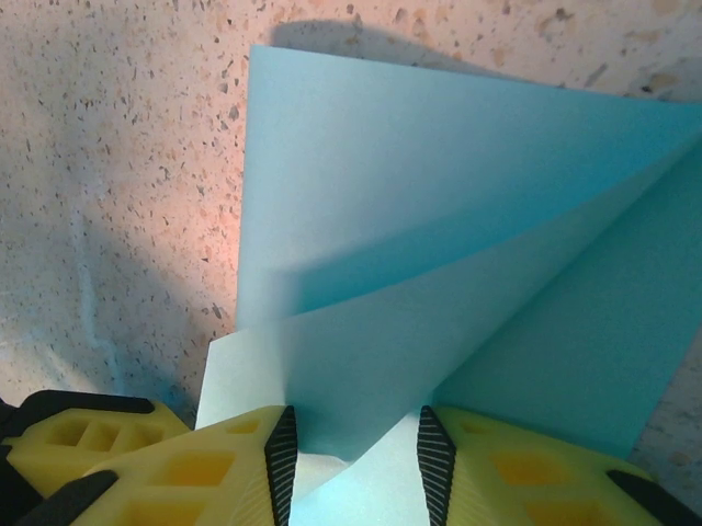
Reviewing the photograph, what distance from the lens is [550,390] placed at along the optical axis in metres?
0.075

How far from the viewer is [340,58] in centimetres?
8.6

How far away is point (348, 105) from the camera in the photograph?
0.087m

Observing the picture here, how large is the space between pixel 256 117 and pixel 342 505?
0.336 ft

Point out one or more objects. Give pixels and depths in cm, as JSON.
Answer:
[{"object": "paper", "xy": [439, 219], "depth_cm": 7.9}]

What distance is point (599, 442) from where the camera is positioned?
72 millimetres

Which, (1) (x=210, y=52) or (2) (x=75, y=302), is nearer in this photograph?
(1) (x=210, y=52)

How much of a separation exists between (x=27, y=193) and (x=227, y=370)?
153 mm

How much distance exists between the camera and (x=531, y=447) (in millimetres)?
69

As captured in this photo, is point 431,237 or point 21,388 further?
point 21,388

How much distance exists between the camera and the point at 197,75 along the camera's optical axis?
114 mm

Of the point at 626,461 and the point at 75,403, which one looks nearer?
the point at 626,461

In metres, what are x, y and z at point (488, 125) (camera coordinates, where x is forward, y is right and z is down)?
(0.071, 0.023, -0.024)

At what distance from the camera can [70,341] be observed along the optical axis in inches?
8.21

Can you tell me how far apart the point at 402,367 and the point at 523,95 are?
0.182 ft

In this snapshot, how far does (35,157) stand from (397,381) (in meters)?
0.192

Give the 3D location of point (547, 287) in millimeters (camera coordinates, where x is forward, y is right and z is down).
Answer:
(71, 32, 3)

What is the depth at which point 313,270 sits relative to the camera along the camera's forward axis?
0.330 ft
